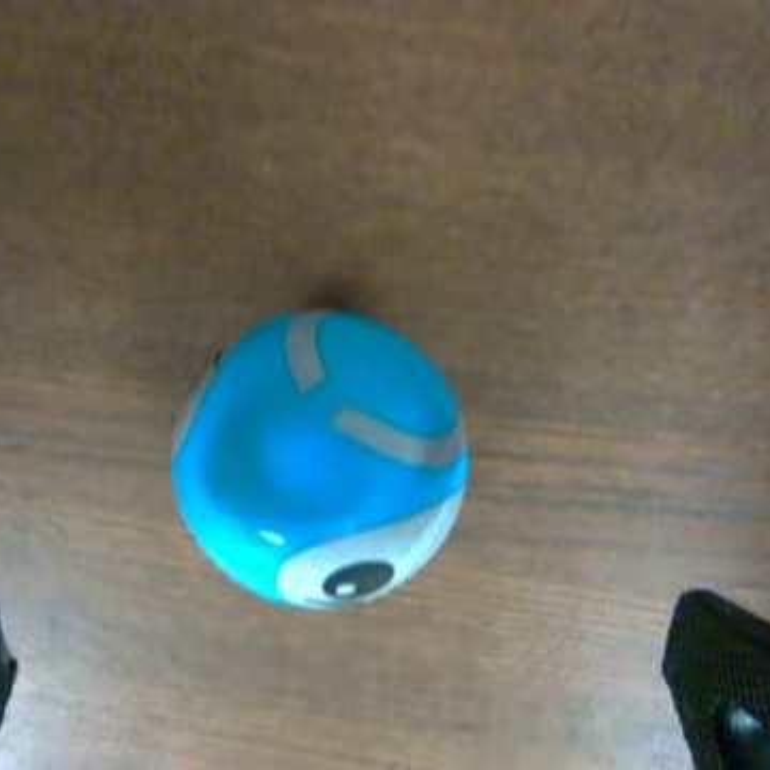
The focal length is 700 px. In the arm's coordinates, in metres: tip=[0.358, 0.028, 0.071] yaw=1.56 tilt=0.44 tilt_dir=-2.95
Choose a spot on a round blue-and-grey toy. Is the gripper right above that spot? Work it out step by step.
Round blue-and-grey toy: pixel (321, 456)
Spot straight below the gripper: (353, 572)
Error right in the picture: about -0.005 m
Error up in the picture: about 0.021 m
Picture right, in the arm's axes = (cos(yaw), sin(yaw)) = (cos(1.56), sin(1.56)) = (0.011, 1.000)
Picture up, in the arm's axes = (-sin(yaw), cos(yaw)) = (-1.000, 0.011)
Move = error right * picture right + error up * picture up = -0.005 * (0.011, 1.000) + 0.021 * (-1.000, 0.011) = (-0.021, -0.005) m
New position = tip + move = (0.358, 0.028) + (-0.021, -0.005) = (0.337, 0.023) m
Distance to move = sqrt((-0.021)^2 + (-0.005)^2) = 0.022 m
Lined up (within 0.02 m)? 0.022 >= 0.02, so no
